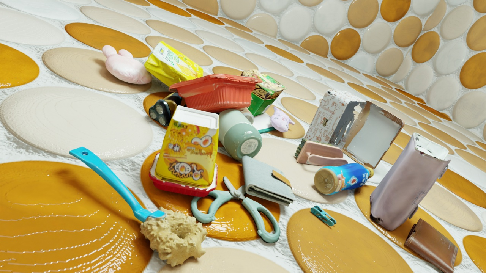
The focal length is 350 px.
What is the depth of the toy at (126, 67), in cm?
93.4
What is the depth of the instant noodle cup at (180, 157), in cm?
59.9
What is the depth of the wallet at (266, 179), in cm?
70.8
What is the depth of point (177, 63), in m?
0.946
